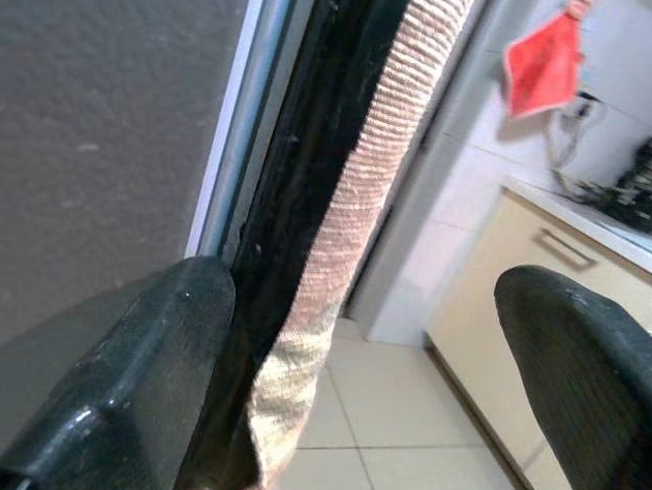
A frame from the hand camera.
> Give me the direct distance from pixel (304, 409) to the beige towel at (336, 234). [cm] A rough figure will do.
6
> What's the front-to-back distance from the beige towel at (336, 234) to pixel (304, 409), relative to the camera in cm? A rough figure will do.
3
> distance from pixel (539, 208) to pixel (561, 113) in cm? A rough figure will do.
26
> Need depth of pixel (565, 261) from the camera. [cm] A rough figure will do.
101
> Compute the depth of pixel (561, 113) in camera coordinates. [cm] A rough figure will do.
108
